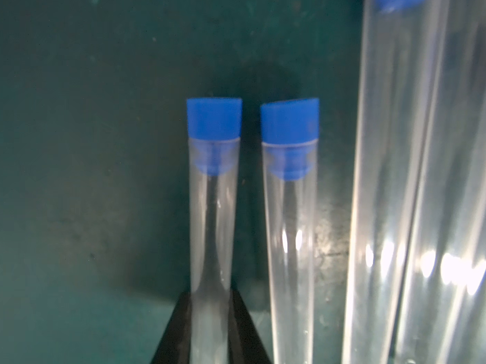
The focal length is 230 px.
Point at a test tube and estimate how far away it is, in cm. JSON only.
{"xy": [289, 119], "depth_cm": 6.4}
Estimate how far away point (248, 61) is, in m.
0.067
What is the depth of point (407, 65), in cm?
6.3
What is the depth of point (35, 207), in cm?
8.7
